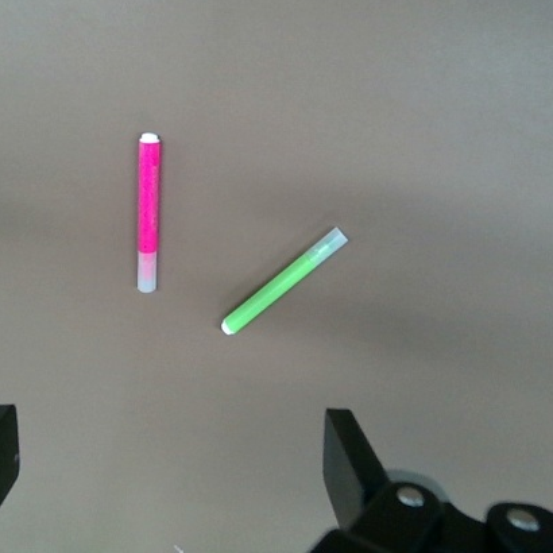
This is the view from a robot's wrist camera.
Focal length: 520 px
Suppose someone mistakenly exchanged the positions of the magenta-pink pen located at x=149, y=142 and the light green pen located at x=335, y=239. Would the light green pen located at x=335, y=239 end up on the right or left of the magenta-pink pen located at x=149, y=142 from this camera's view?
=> left
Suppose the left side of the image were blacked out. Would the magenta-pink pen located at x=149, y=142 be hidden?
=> yes
